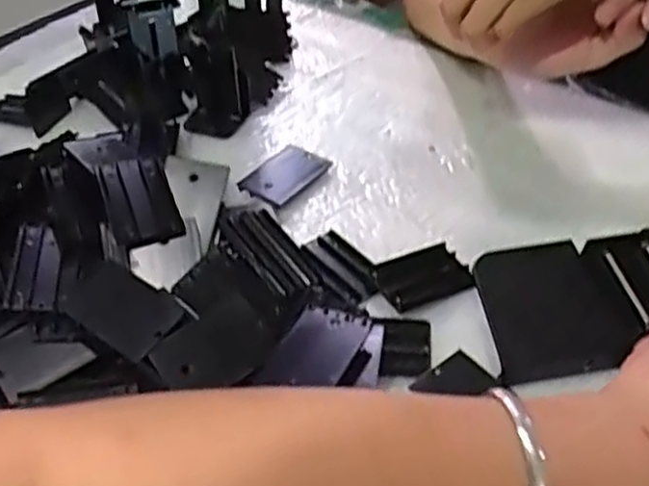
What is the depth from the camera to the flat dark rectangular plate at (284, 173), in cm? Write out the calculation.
Edges: (237, 186), (331, 162)
Physical span parallel to the image plane ~ 6.2 cm
Span in pixels = sqrt((331 - 237)**2 + (186 - 162)**2) = 97 px
Focal length ~ 760 px
Distance = focal length * physical span / span in pixels = 760 * 6.2 / 97 = 48.6 cm
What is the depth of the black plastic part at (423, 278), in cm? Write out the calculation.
Edges: (379, 292), (461, 263)
Physical span parallel to the image plane ~ 4.8 cm
Span in pixels = sqrt((461 - 379)**2 + (292 - 263)**2) = 87 px
Distance = focal length * physical span / span in pixels = 760 * 4.8 / 87 = 41.9 cm
